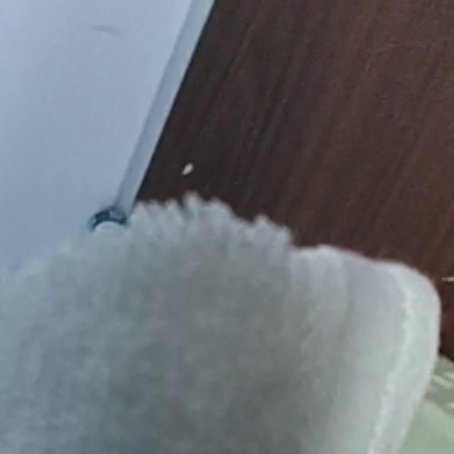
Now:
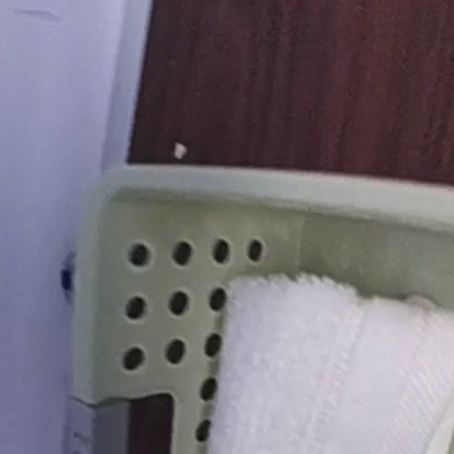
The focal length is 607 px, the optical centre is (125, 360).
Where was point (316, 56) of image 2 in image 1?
[291, 142]
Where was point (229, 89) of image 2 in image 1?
[229, 142]
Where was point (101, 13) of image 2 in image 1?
[157, 40]
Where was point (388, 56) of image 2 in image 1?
[337, 161]
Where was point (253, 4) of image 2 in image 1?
[261, 84]
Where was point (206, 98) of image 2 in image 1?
[212, 142]
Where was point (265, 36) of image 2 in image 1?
[263, 113]
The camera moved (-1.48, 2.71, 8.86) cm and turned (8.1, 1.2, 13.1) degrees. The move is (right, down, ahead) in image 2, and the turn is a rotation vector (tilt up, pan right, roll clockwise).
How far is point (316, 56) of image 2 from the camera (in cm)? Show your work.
Same point in image 1: (291, 142)
Lens distortion: too large to triangulate
Depth by eye ≈ 18.1 cm
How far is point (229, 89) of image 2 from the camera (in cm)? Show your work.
Same point in image 1: (229, 142)
Lens distortion: too large to triangulate
Depth by eye ≈ 21.2 cm
